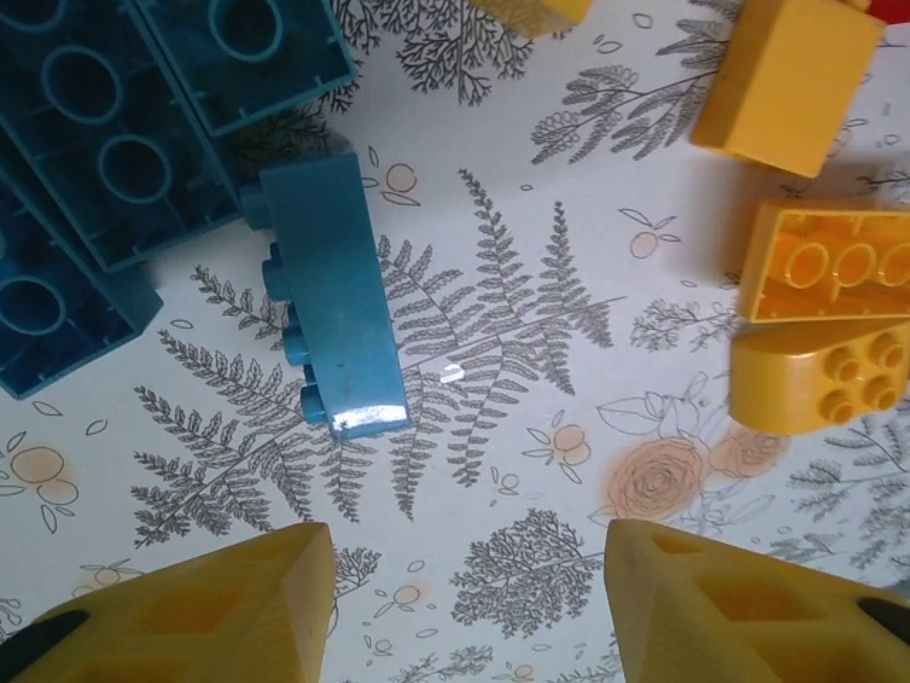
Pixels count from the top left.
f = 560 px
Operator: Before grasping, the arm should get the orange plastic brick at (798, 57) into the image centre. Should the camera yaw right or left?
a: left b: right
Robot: b
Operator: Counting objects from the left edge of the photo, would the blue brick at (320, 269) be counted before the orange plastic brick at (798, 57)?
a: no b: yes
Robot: b
